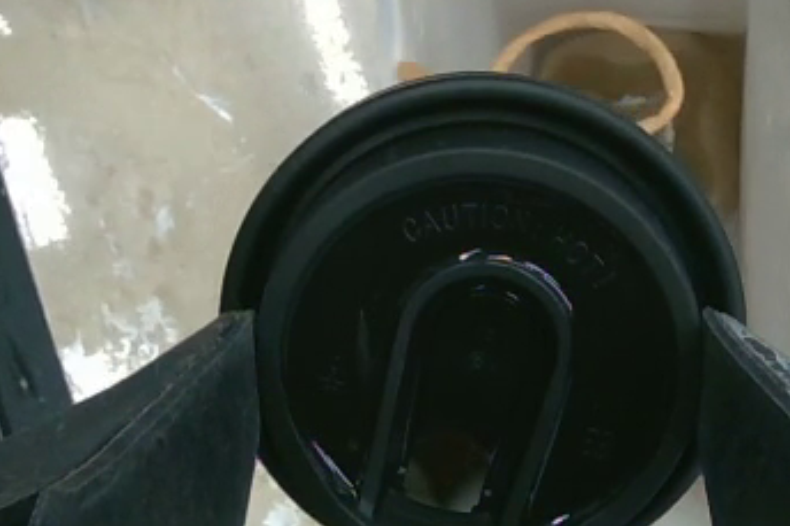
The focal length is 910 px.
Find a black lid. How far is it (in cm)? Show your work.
Pixel: (478, 272)
Opposite edges: (232, 254), (698, 394)
Span in pixels = sqrt((698 - 232)^2 + (394 - 254)^2) = 487 px
Physical span: about 7.7 cm
Distance from the camera = focal length * physical span / span in pixels = 910 * 7.7 / 487 = 14.4 cm
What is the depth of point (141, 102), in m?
0.50
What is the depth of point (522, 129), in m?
0.14
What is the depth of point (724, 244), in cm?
14.4
